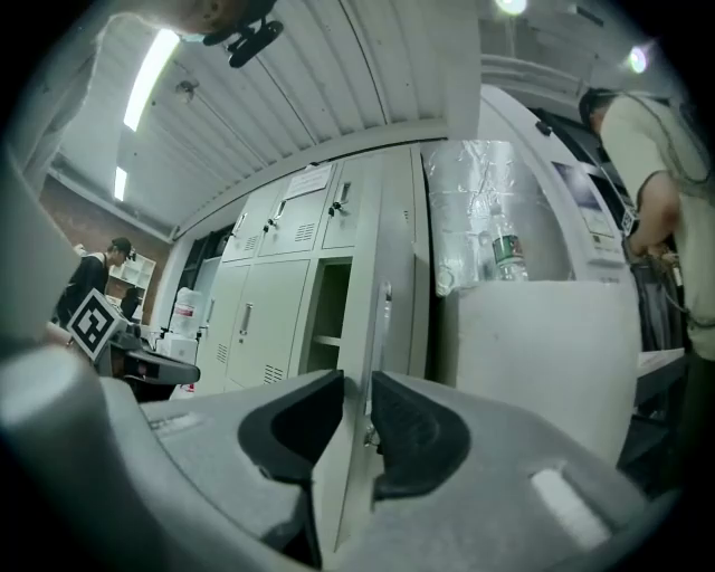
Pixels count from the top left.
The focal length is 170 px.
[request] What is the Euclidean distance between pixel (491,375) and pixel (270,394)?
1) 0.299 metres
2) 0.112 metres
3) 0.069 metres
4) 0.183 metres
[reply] 1
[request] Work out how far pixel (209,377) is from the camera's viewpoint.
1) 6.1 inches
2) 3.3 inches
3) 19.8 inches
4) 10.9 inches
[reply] 3
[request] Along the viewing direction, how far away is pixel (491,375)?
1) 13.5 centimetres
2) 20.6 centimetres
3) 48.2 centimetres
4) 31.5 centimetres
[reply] 2
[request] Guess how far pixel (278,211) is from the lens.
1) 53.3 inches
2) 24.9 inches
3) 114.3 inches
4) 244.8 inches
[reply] 2
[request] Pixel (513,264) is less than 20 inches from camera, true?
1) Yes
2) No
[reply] 1
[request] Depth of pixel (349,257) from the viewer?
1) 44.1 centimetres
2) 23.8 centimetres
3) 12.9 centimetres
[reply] 1
